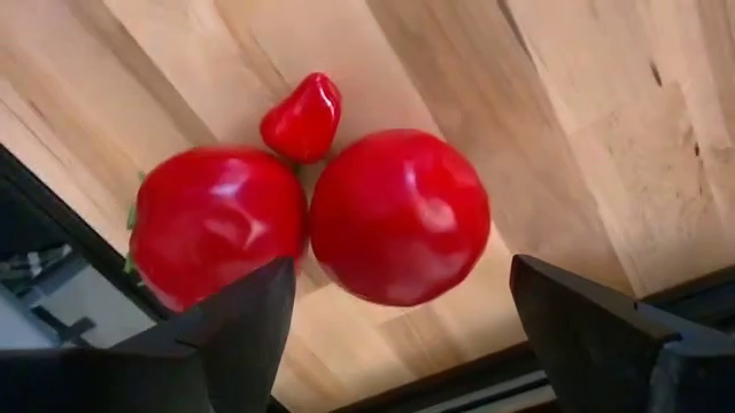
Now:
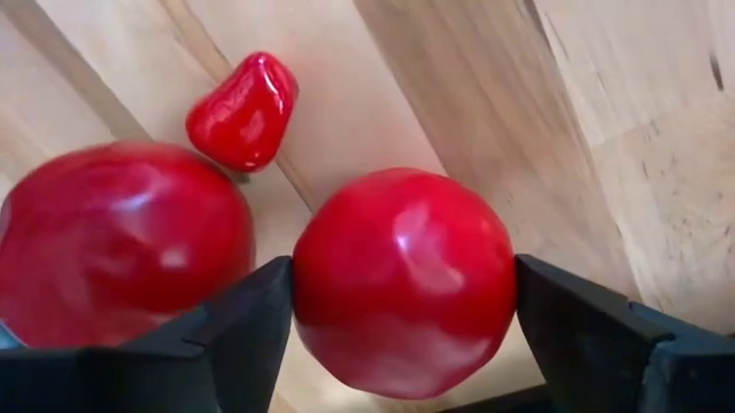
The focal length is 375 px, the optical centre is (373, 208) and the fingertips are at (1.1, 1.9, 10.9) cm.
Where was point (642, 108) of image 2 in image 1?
[604, 102]
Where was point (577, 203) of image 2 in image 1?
[560, 179]
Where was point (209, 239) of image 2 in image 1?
[282, 212]
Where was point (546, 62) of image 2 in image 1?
[528, 69]
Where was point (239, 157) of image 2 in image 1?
[301, 153]
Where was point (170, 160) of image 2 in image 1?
[253, 156]
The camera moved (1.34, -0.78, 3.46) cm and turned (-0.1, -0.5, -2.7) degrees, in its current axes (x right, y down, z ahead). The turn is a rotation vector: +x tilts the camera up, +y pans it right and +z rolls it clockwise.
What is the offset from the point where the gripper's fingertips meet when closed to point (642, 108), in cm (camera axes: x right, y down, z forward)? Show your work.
In image 1: (604, 102)
Lens distortion: small
Without the rotation = (604, 102) rotated by (0.1, 0.5, 2.7) degrees = (613, 112)
Parallax in x = 613 − 642 = -29 px
Pixels from centre = 613 − 373 = 240 px
Depth = (focal length × move right − pixels from centre × move ahead) / parallax = (375 × 1.34 − 240 × 3.46) / (-29) = (502.5 − 830.4) / (-29) = -327.9 / (-29) = 11.3 cm
Right of the camera = (x − centre x) × depth / focal length = (642 − 373) × 11.3 / 375 = 8.1 cm
Down from the camera = (y − centre y) × depth / focal length = (108 − 208) × 11.3 / 375 = -3.0 cm
Offset = (right, down, depth) − fingertips = (8.1, -3.0, 11.3) − (1.1, 1.9, 10.9) = (7.0, -4.9, 0.4) cm
Is that point where the fingertips would close? no
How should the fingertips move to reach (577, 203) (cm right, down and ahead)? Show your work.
In image 1: (560, 179)
Lens distortion: small
Without the rotation = (560, 179) rotated by (0.1, 0.5, 2.7) degrees = (565, 187)
Parallax in y = 187 − 203 = -16 px
Pixels from centre = 187 − 208 = -21 px
Depth = (focal length × move down − pixels from centre × move ahead) / parallax = (375 × (-0.78) − (-21) × 3.46) / (-16) = (-292.5 − (-72.66)) / (-16) = -219.84 / (-16) = 13.7 cm
Right of the camera = (x − centre x) × depth / focal length = (577 − 373) × 13.7 / 375 = 7.5 cm
Down from the camera = (y − centre y) × depth / focal length = (203 − 208) × 13.7 / 375 = -0.2 cm
Offset = (right, down, depth) − fingertips = (7.5, -0.2, 13.7) − (1.1, 1.9, 10.9) = (6.4, -2.1, 2.8) cm
Is that point where the fingertips would close? no
